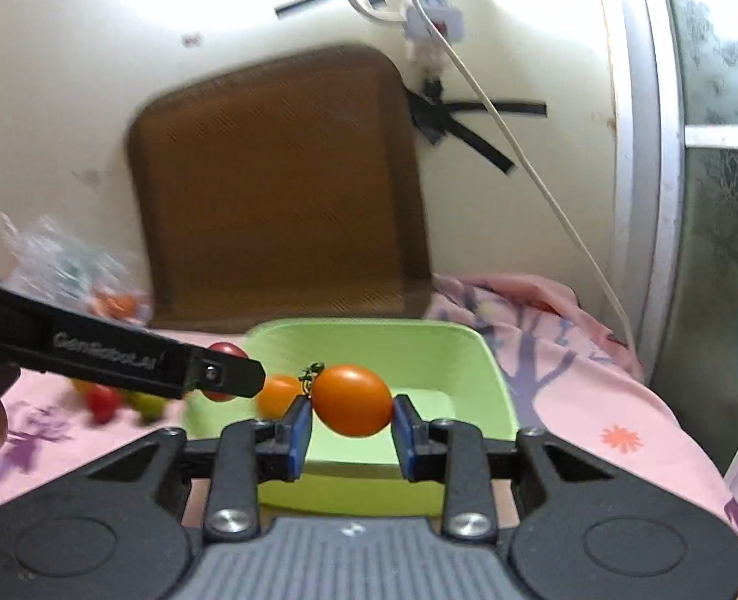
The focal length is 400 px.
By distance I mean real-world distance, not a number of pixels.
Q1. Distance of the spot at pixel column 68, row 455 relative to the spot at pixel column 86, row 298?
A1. ~325 mm

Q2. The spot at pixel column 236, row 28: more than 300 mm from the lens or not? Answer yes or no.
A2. Yes

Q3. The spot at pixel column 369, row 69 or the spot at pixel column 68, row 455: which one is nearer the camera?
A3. The spot at pixel column 68, row 455

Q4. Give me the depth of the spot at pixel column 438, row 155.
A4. ~446 mm

